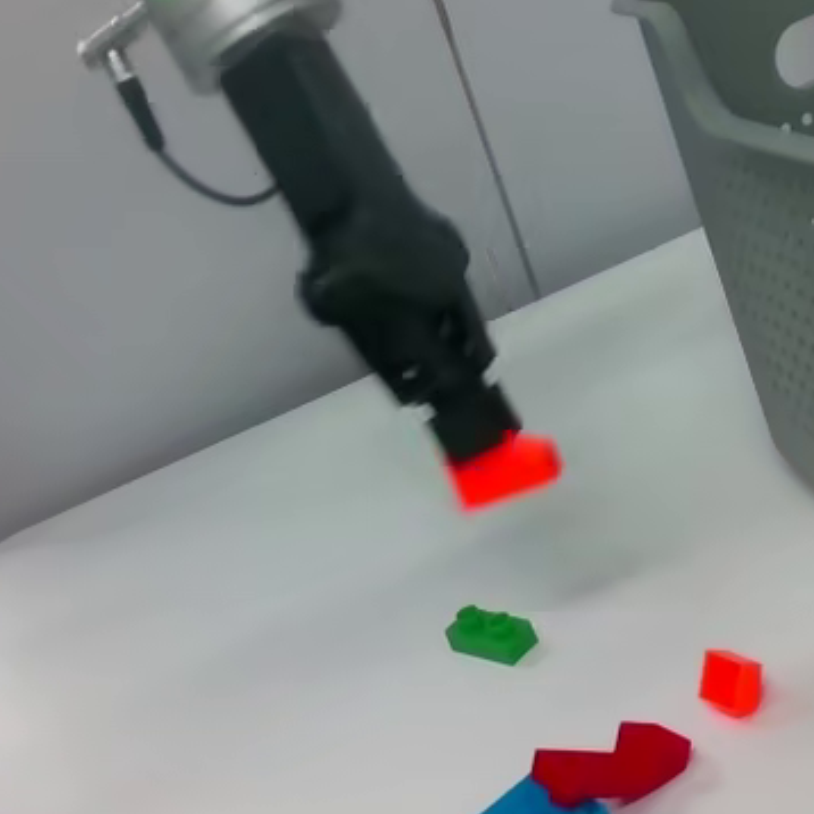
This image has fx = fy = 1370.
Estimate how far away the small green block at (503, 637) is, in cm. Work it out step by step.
True size ≈ 3.3 cm
Opposite edges: (452, 625), (532, 645)
Size in the image = √((532 - 452)² + (645 - 625)²) = 82 px
Depth = focal length · true size / size in the image = 1370 · 3.3 / 82 = 55.1 cm
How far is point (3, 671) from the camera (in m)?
0.639
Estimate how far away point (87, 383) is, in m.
0.807
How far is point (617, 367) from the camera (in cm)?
70.8
